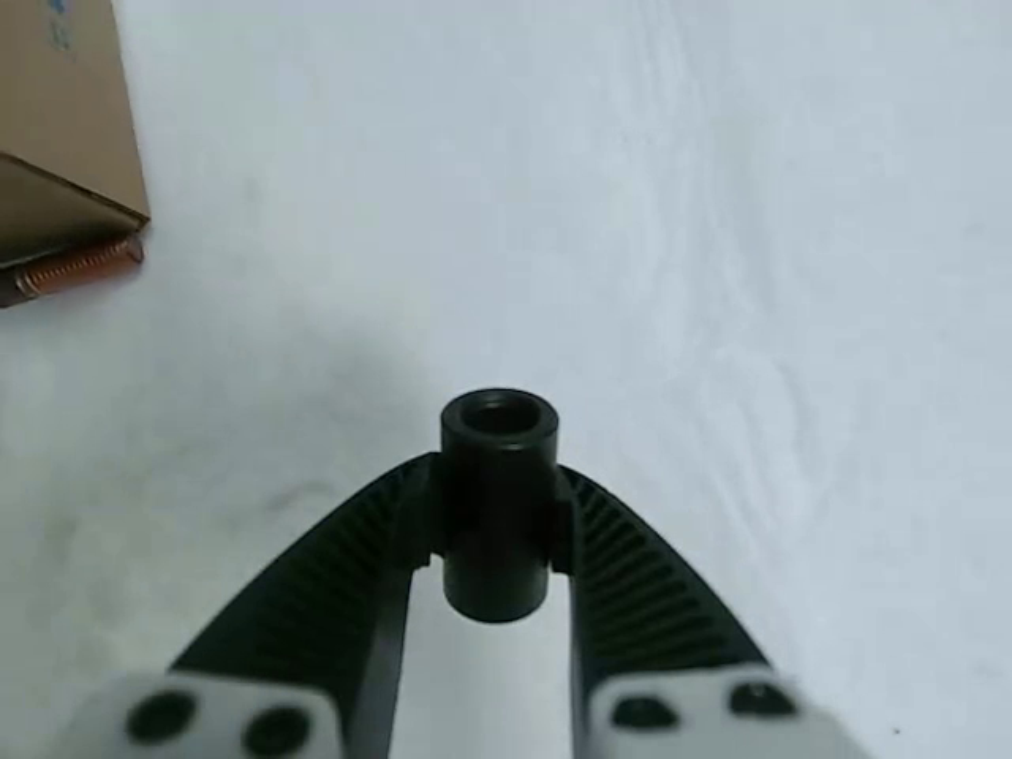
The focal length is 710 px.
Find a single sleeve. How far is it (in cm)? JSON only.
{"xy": [500, 457], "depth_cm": 11.9}
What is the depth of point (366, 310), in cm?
18.8
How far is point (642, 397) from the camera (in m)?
0.181
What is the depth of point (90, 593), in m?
0.190
